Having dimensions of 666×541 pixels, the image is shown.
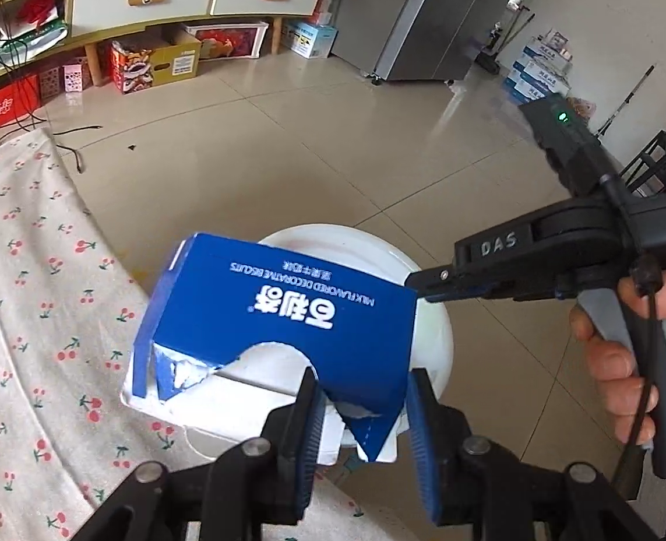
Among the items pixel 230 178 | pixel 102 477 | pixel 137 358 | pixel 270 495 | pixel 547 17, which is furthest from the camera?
pixel 547 17

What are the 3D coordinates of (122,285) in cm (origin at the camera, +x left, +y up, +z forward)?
(15.0, -0.9, 22.3)

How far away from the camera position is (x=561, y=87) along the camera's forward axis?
2.09 metres

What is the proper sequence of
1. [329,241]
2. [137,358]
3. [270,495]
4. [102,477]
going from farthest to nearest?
[329,241], [102,477], [137,358], [270,495]

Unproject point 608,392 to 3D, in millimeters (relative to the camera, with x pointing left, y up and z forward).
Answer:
(-128, -56, 124)

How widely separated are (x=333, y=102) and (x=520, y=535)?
1304mm

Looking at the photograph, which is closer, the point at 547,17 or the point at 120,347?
the point at 120,347

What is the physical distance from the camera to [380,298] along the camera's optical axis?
128mm

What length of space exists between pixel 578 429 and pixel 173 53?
1.55 m

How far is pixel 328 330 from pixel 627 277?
133 millimetres

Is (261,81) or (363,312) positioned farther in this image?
(261,81)

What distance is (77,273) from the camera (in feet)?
0.70

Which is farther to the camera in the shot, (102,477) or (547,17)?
(547,17)

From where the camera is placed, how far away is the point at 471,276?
17.3 centimetres

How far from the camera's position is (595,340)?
0.449ft

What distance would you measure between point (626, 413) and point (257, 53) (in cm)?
155.5

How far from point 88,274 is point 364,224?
2.180 feet

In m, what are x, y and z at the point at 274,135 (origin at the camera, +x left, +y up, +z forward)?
(0.167, 0.373, 0.939)

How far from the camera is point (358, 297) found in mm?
126

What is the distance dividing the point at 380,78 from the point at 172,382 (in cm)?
157.7

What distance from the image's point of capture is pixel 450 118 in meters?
1.45

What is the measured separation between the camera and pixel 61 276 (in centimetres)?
20.6

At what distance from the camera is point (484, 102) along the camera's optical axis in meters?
1.86
